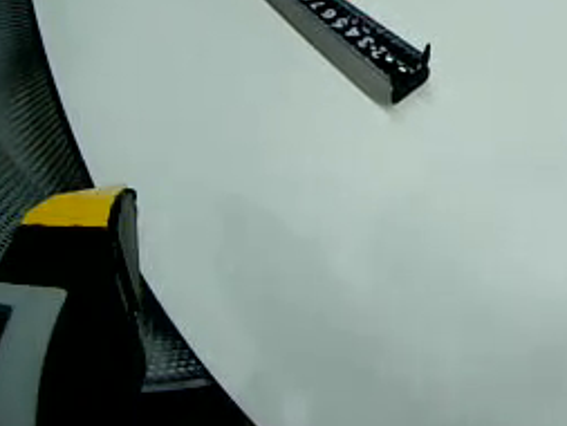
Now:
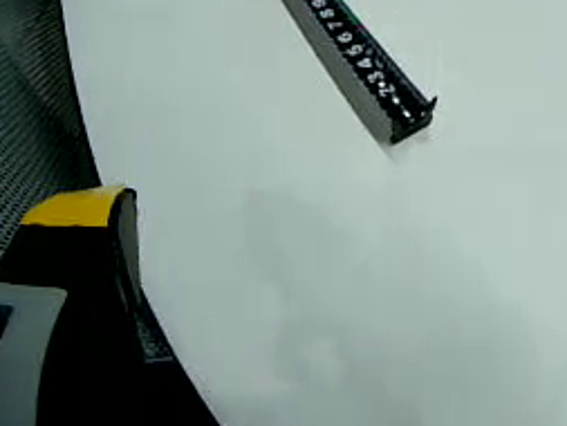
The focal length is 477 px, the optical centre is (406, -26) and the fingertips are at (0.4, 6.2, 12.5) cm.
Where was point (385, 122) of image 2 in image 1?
[383, 81]
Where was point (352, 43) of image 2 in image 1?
[337, 17]
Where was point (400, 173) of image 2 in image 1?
[403, 133]
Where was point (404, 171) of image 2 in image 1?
[408, 130]
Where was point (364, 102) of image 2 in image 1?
[357, 67]
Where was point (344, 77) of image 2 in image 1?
[333, 49]
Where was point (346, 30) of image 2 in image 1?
[329, 7]
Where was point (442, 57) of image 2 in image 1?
[434, 27]
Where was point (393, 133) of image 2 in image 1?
[393, 90]
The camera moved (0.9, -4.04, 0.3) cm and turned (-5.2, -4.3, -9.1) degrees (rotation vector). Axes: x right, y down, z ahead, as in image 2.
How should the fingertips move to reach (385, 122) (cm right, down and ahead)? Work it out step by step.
Same point in image 1: (383, 81)
Lens distortion: small
Without the rotation = (383, 81) rotated by (5.2, 4.3, 9.1) degrees = (406, 34)
Shift in y = 34 − 122 = -88 px
Pixels from centre = 34 − (-26) = 60 px
Depth = (focal length × move down − pixels from centre × move ahead) / shift = (477 × (-4.04) − 60 × 0.3) / (-88) = (-1927.08 − 18) / (-88) = -1945.08 / (-88) = 22.1 cm
Right of the camera ≈ -1.0 cm
Down from the camera ≈ 7.1 cm
From the fingertips = (right, down, depth) − fingertips = (-1.0, 7.1, 22.1) − (0.4, 6.2, 12.5) = (-1.4, 0.9, 9.6) cm
Between the fingers? no
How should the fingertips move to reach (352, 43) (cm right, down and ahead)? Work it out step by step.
Same point in image 1: (337, 17)
Lens distortion: small
Without the rotation = (337, 17) rotated by (5.2, 4.3, 9.1) degrees = (371, -35)
Shift in y = -35 − 43 = -78 px
Pixels from centre = -35 − (-26) = -9 px
Depth = (focal length × move down − pixels from centre × move ahead) / shift = (477 × (-4.04) − (-9) × 0.3) / (-78) = (-1927.08 − (-2.7)) / (-78) = -1924.38 / (-78) = 24.7 cm
Right of the camera = (x − centre x) × depth / focal length = (352 − 406) × 24.7 / 477 = -2.8 cm
Down from the camera = (y − centre y) × depth / focal length = (43 − (-26)) × 24.7 / 477 = 3.6 cm
From the fingertips = (right, down, depth) − fingertips = (-2.8, 3.6, 24.7) − (0.4, 6.2, 12.5) = (-3.2, -2.6, 12.2) cm
Between the fingers? no
